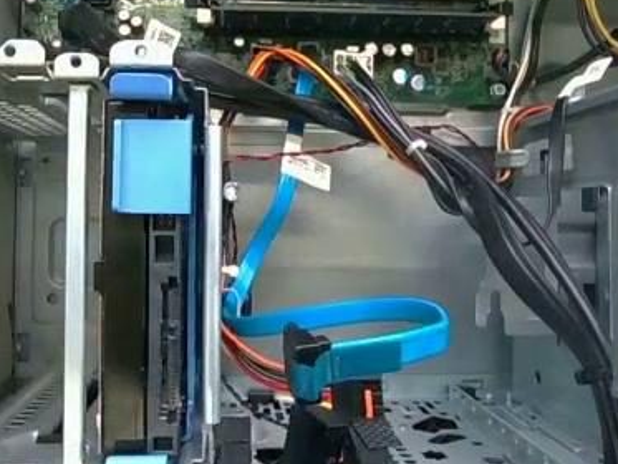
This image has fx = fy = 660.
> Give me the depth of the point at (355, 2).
Close to 12.7 inches.
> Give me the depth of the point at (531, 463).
Close to 9.6 inches.
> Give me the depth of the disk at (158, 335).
Close to 7.3 inches.
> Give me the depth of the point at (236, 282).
Close to 10.4 inches.
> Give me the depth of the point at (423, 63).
Close to 12.8 inches.
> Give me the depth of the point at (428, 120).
Close to 13.5 inches.
